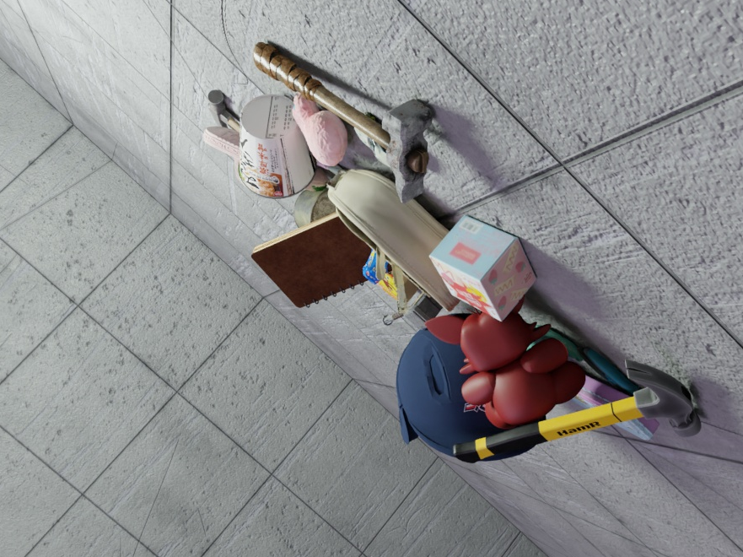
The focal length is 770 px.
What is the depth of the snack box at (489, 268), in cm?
100.5
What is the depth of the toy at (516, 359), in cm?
107.8
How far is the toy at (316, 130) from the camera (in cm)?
107.0
